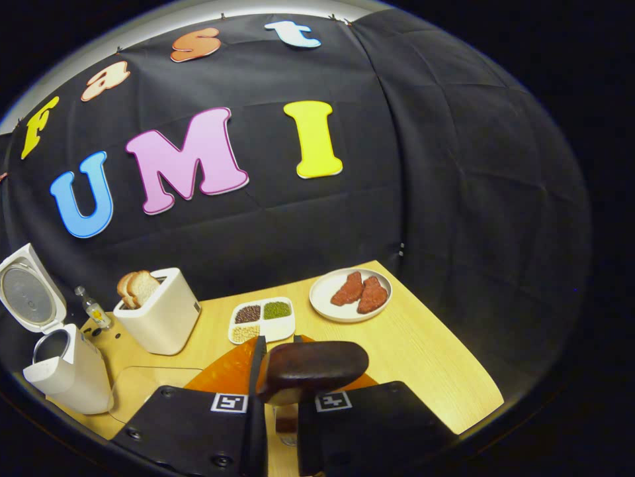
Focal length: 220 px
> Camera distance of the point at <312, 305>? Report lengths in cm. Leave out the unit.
50.2
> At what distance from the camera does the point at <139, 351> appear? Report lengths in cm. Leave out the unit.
32.8
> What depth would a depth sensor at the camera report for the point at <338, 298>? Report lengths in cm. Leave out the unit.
49.5
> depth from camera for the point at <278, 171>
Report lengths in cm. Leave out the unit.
60.8
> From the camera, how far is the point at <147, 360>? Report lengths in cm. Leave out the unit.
30.3
